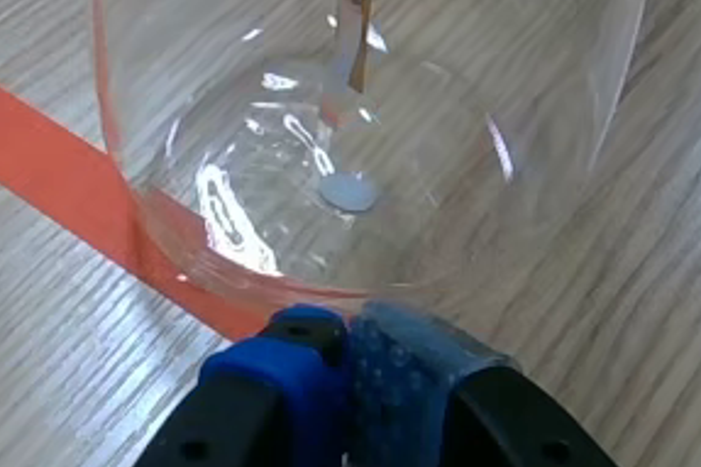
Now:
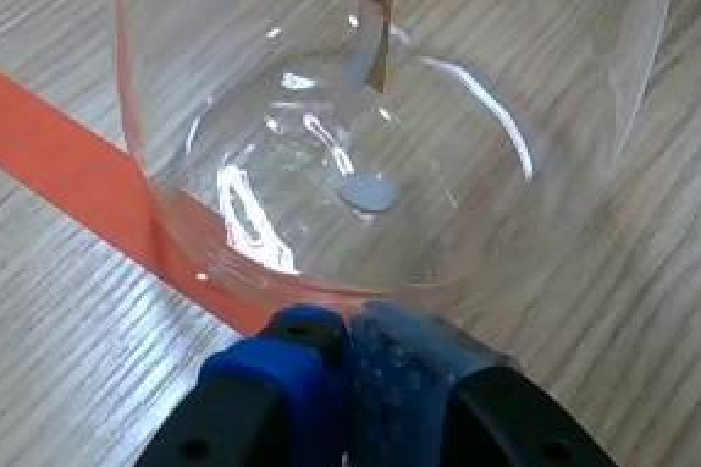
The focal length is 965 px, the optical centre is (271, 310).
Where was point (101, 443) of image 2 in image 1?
[81, 445]
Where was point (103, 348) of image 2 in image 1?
[84, 350]
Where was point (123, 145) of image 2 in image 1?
[102, 147]
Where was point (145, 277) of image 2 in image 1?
[125, 279]
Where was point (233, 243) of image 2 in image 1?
[213, 244]
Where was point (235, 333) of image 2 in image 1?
[216, 334]
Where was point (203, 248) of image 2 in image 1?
[184, 249]
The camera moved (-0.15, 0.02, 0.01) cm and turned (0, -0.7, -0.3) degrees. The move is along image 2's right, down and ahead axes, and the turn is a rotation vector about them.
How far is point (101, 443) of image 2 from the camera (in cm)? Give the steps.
In image 1: (81, 445)
Lens distortion: small
Without the rotation = (81, 445) rotated by (0, 0.7, 0.3) degrees = (93, 444)
Disparity in x = 93 - 101 = -8 px, too small to triangulate
Depth by eye ≈ 17.5 cm
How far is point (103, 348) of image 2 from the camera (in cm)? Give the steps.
In image 1: (84, 350)
Lens distortion: small
Without the rotation = (84, 350) rotated by (0, 0.7, 0.3) degrees = (96, 349)
Disparity in x = 96 - 103 = -7 px, too small to triangulate
Depth by eye ≈ 18.5 cm
